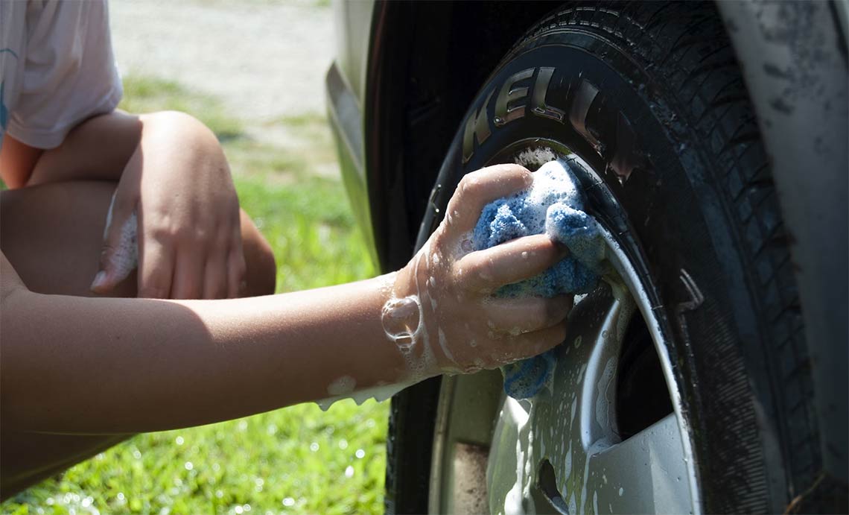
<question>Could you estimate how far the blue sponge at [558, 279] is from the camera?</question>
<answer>98.6 cm from the camera.</answer>
